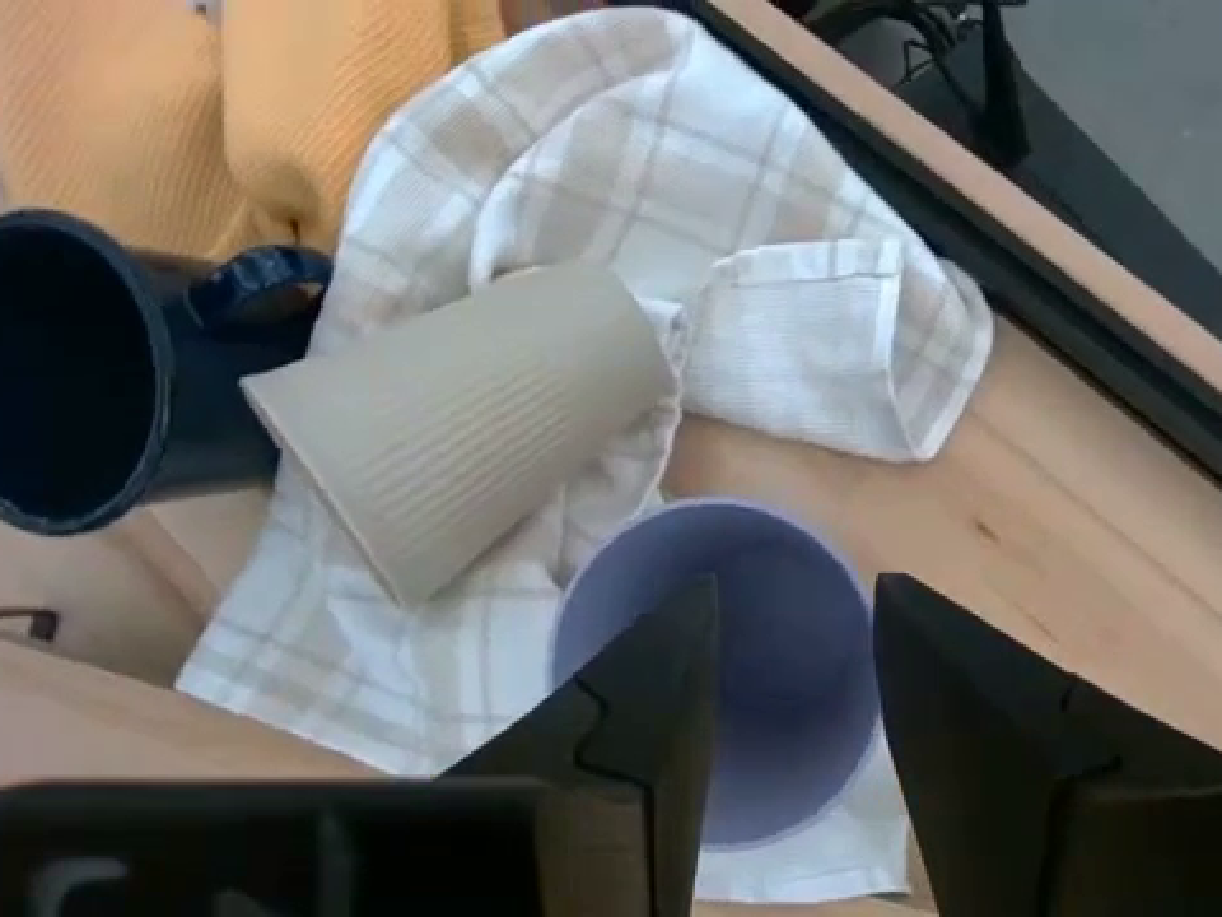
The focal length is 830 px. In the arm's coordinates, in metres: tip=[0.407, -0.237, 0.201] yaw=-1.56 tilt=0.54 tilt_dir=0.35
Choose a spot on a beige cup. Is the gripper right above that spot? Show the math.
Beige cup: at (464, 419)
Going straight down, the gripper lands at: (845, 600)
Offset right in the picture ≈ -0.104 m
Offset up in the picture ≈ 0.048 m
Picture right, in the arm's axes = (cos(yaw), sin(yaw)) = (cos(-1.56), sin(-1.56)) = (0.011, -1.000)
Picture up, in the arm's axes = (-sin(yaw), cos(yaw)) = (1.000, 0.011)
Move = offset right * picture right + offset up * picture up = -0.104 * (0.011, -1.000) + 0.048 * (1.000, 0.011) = (0.047, 0.105) m
New position = tip + move = (0.407, -0.237) + (0.047, 0.105) = (0.454, -0.132) m
Length of the move = sqrt(0.047^2 + 0.105^2) = 0.115 m
Lined up (within 0.02 m)? 0.115 >= 0.02, so no
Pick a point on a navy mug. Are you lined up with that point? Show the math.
Navy mug: at (62, 332)
Going straight down, the gripper lands at: (845, 600)
Offset right in the picture ≈ -0.276 m
Offset up in the picture ≈ 0.091 m
Picture right, in the arm's axes = (cos(yaw), sin(yaw)) = (cos(-1.56), sin(-1.56)) = (0.011, -1.000)
Picture up, in the arm's axes = (-sin(yaw), cos(yaw)) = (1.000, 0.011)
Move = offset right * picture right + offset up * picture up = -0.276 * (0.011, -1.000) + 0.091 * (1.000, 0.011) = (0.088, 0.277) m
New position = tip + move = (0.407, -0.237) + (0.088, 0.277) = (0.495, 0.040) m
Length of the move = sqrt(0.088^2 + 0.277^2) = 0.291 m
Lined up (within 0.02 m)? 0.291 >= 0.02, so no
